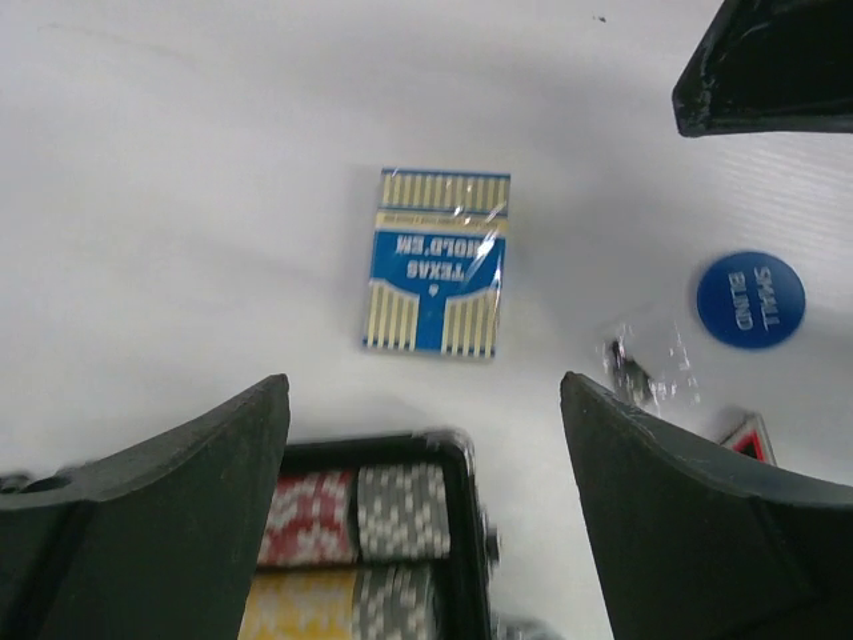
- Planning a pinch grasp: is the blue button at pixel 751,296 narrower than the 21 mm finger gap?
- No.
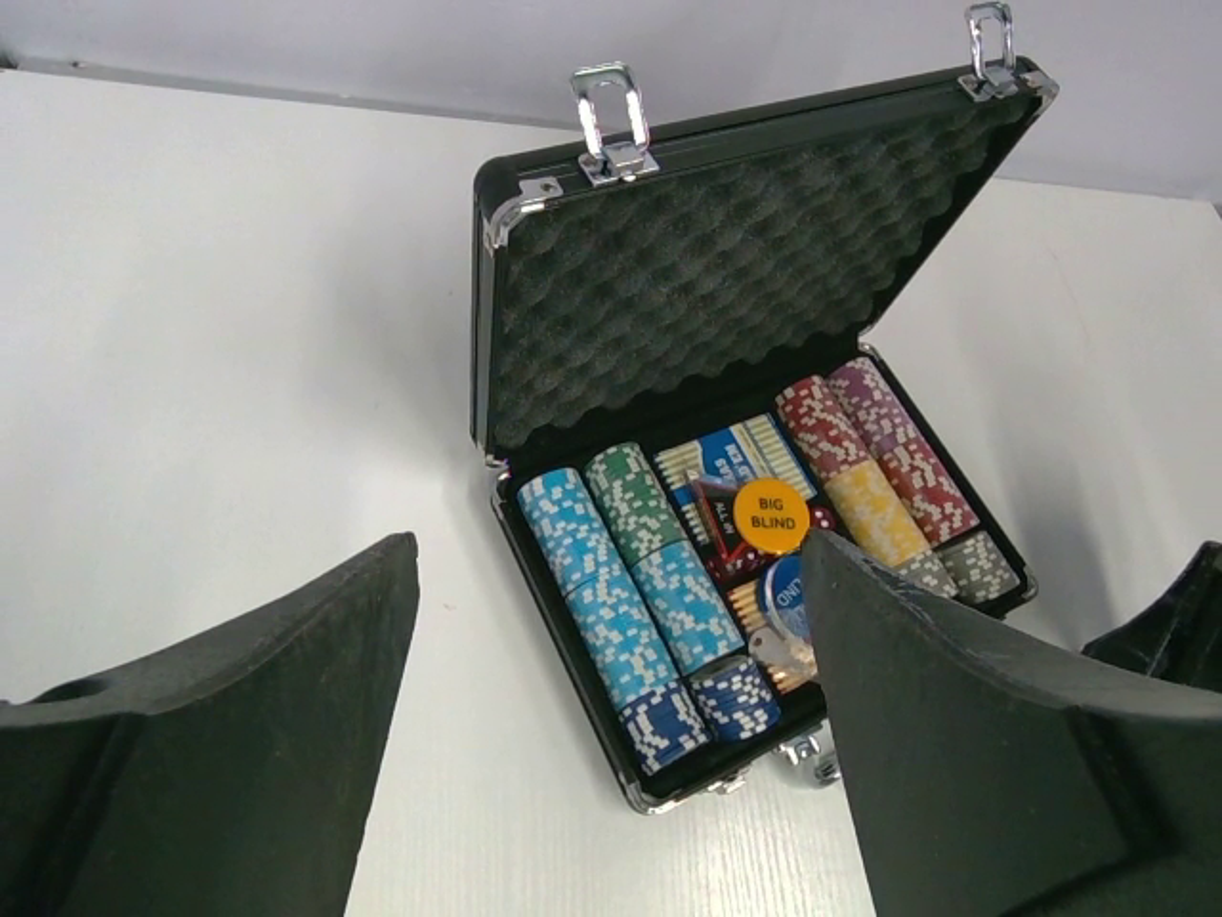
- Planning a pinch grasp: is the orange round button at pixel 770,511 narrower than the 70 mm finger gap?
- Yes.
